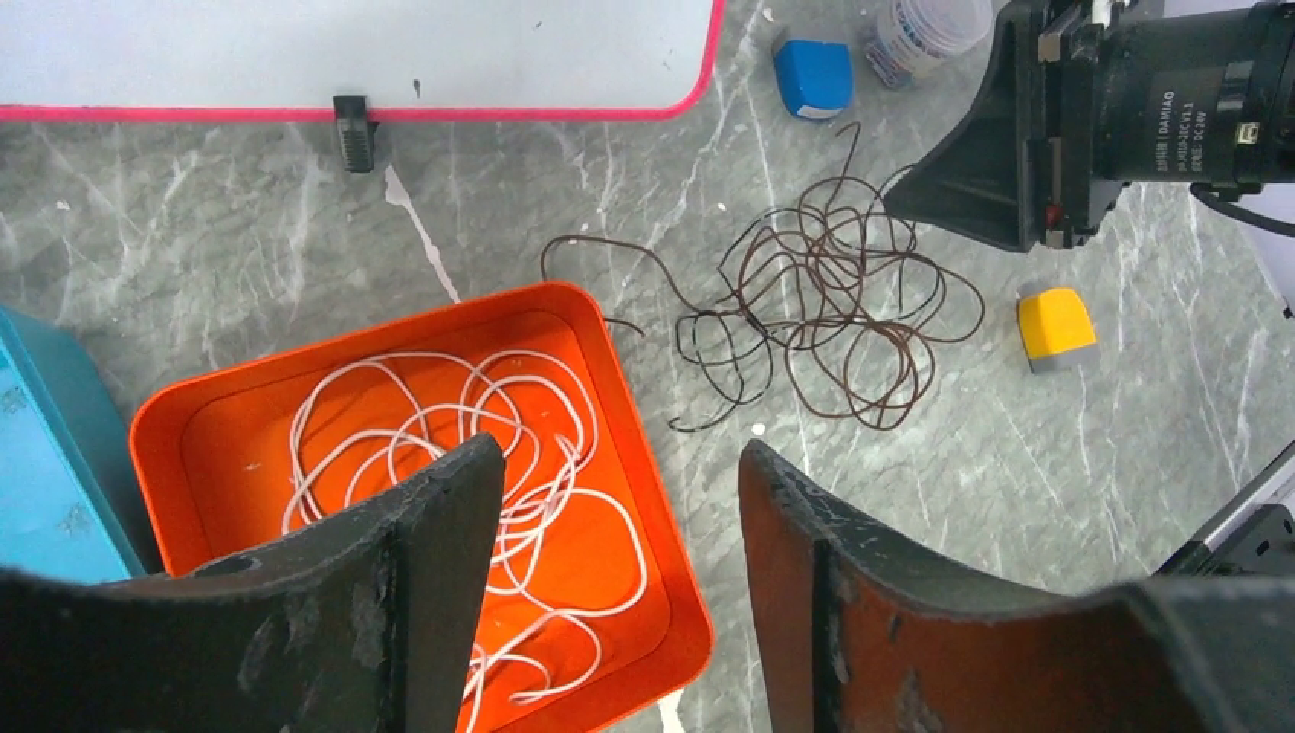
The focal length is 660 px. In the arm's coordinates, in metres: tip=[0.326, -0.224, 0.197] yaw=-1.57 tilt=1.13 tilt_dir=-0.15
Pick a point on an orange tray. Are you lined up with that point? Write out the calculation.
Orange tray: at (213, 474)
Going straight down, the gripper lands at: (514, 483)
Offset right in the image ≈ -0.130 m
Offset up in the image ≈ -0.001 m
Image right, in the arm's axes = (cos(yaw), sin(yaw)) = (cos(-1.57), sin(-1.57)) = (0.001, -1.000)
Image up, in the arm's axes = (-sin(yaw), cos(yaw)) = (1.000, 0.001)
Move = offset right × image right + offset up × image up = -0.130 × (0.001, -1.000) + (-0.001) × (1.000, 0.001) = (-0.001, 0.130) m
Goal = tip + move = (0.326, -0.224) + (-0.001, 0.130) = (0.325, -0.094) m
Distance to move = √((-0.001)² + 0.130²) = 0.130 m
Lined up (within 0.02 m)? 0.130 ≥ 0.02, so no
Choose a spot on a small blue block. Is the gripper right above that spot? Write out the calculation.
Small blue block: at (811, 61)
Going straight down, the gripper lands at: (514, 483)
Offset right in the image ≈ 0.160 m
Offset up in the image ≈ 0.256 m
Image right, in the arm's axes = (cos(yaw), sin(yaw)) = (cos(-1.57), sin(-1.57)) = (0.001, -1.000)
Image up, in the arm's axes = (-sin(yaw), cos(yaw)) = (1.000, 0.001)
Move = offset right × image right + offset up × image up = 0.160 × (0.001, -1.000) + 0.256 × (1.000, 0.001) = (0.256, -0.160) m
Goal = tip + move = (0.326, -0.224) + (0.256, -0.160) = (0.582, -0.384) m
Distance to move = √(0.256² + (-0.160)²) = 0.302 m
Lined up (within 0.02 m)? 0.302 ≥ 0.02, so no
